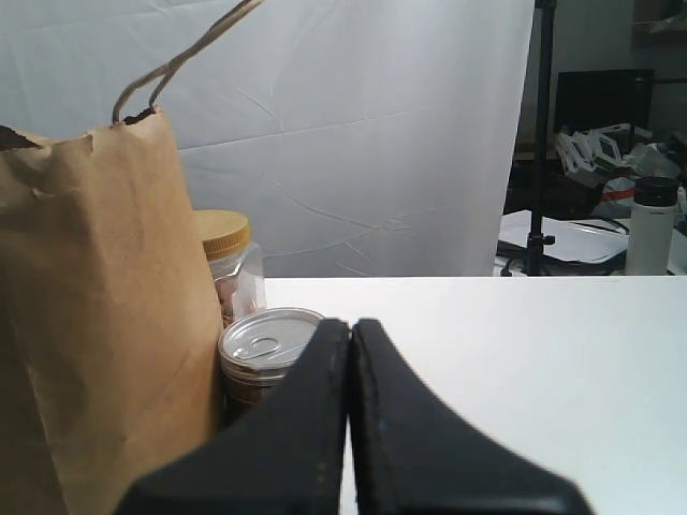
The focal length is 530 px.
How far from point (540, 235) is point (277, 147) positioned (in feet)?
1.749

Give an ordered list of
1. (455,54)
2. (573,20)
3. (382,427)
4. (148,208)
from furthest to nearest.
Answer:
(573,20)
(455,54)
(148,208)
(382,427)

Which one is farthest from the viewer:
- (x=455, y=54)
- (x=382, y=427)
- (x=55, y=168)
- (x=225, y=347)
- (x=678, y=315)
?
(x=455, y=54)

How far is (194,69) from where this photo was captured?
0.986 m

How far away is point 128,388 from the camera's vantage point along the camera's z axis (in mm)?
239

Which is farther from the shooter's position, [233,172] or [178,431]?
[233,172]

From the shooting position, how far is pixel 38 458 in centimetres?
22.6

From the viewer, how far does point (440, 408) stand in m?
0.079

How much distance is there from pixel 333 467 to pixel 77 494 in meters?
0.227

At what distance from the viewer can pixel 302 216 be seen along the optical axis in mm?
1089

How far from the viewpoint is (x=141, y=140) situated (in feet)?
0.779

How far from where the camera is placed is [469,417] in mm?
446

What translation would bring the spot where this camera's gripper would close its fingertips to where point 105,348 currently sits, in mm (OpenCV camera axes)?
(-100, 13, 102)

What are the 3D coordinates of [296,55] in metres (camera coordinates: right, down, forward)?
(-0.085, -0.333, 0.981)

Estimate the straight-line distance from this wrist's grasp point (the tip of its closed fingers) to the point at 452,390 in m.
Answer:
0.391

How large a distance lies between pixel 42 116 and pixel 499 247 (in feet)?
3.057

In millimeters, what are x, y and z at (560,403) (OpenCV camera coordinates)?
(187, 145, 458)

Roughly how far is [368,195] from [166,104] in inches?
16.72

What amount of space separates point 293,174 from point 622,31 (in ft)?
11.869

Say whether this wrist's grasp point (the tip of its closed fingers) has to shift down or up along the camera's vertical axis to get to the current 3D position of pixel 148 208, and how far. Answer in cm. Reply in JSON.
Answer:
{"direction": "up", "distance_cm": 4.6}

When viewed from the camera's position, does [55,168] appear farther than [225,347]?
No

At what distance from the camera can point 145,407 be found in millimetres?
257

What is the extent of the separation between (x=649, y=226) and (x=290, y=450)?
1.190 m

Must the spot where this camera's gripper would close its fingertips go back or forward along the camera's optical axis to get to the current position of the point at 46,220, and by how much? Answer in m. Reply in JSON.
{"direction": "forward", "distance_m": 0.073}

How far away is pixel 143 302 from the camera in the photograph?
0.245 meters

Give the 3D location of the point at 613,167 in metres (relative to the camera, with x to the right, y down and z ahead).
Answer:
(1.826, -0.457, 3.600)

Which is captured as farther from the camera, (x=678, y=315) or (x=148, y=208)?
(x=678, y=315)
